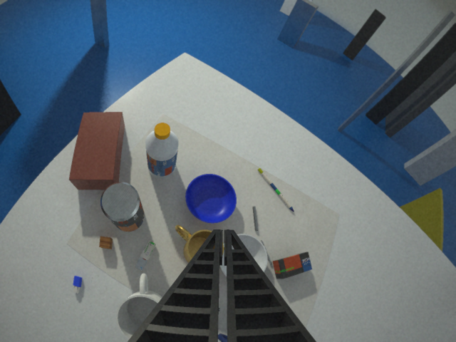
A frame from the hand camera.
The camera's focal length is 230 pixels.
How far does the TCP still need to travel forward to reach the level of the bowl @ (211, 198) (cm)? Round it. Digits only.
35

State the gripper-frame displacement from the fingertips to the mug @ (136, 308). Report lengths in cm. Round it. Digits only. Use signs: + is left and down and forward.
[+18, +30, +14]

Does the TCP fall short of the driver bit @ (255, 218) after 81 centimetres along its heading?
no

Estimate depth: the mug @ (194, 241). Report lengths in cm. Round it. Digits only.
47

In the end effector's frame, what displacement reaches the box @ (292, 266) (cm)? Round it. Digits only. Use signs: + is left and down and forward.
[-15, +27, +25]

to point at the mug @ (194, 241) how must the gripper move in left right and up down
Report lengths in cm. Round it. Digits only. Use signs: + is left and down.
[+7, +22]

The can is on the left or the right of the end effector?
left

